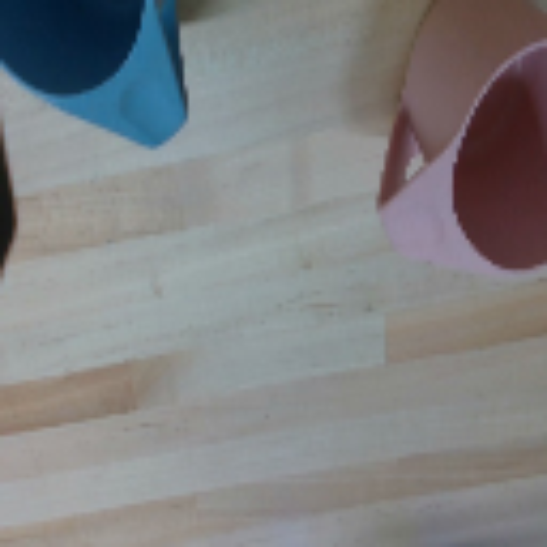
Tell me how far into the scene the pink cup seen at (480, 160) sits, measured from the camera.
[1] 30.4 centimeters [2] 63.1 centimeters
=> [1] 30.4 centimeters
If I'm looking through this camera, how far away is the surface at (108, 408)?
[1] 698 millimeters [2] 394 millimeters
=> [2] 394 millimeters
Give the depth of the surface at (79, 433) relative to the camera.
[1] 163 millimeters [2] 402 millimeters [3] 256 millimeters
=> [2] 402 millimeters
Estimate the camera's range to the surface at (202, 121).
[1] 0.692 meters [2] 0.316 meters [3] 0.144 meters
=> [2] 0.316 meters
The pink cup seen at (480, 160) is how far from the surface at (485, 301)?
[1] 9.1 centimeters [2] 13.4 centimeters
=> [1] 9.1 centimeters
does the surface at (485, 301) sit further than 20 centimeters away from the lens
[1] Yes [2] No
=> [1] Yes
